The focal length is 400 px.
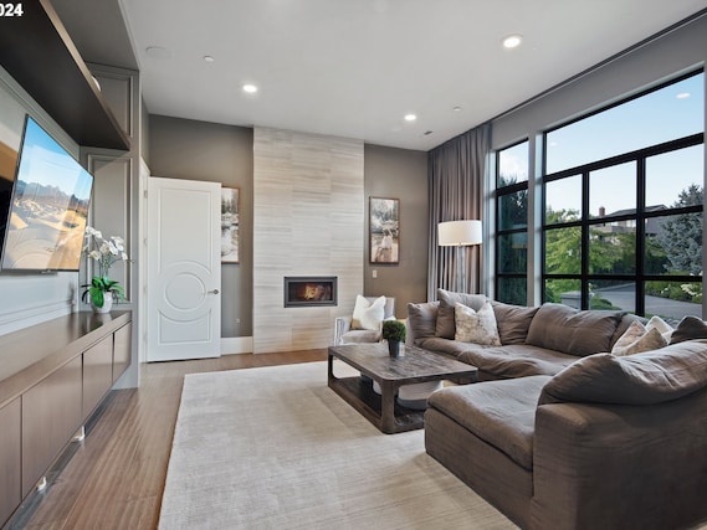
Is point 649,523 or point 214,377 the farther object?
point 214,377

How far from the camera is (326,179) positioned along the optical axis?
570cm

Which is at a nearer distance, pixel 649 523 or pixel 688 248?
pixel 649 523

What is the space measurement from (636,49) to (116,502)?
4.90 metres

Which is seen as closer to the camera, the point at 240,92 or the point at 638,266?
the point at 638,266

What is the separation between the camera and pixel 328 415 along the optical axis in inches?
115

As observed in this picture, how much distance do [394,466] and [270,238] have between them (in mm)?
3796

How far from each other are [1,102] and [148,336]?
10.5ft

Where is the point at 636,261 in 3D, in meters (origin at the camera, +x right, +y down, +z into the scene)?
(2.62, -0.03, 3.59)

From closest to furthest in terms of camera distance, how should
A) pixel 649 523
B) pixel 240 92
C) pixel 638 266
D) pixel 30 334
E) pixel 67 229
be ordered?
1. pixel 649 523
2. pixel 30 334
3. pixel 67 229
4. pixel 638 266
5. pixel 240 92

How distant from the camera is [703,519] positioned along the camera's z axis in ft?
5.45

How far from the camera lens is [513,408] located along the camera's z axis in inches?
76.5

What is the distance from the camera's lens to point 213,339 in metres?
5.11

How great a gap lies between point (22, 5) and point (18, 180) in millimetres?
808

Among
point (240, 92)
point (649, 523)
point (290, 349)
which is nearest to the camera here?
point (649, 523)

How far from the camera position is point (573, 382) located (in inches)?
57.7

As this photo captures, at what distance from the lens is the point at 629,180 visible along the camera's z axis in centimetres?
368

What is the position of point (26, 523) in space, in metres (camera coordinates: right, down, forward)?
(-1.42, 1.12, 1.76)

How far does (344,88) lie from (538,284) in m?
3.10

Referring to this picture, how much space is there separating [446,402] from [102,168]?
11.6 feet

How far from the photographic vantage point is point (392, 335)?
3205 millimetres

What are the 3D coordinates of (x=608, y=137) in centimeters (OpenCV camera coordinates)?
(254, -128, 388)

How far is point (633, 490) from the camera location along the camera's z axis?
4.77 ft
